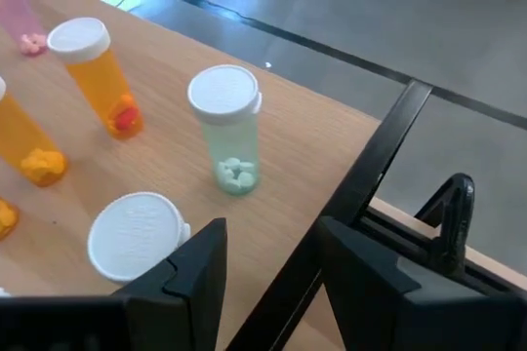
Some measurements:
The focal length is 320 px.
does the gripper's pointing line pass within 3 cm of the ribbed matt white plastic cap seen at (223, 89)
no
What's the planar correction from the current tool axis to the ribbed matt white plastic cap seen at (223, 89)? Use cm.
left 1.9 cm; up 4.5 cm
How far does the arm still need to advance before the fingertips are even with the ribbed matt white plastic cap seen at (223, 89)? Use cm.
approximately 2.3 cm
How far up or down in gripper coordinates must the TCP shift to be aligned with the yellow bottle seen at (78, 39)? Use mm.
up 64 mm
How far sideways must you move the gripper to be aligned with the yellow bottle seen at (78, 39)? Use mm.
left 85 mm
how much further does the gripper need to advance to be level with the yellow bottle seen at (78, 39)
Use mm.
approximately 55 mm
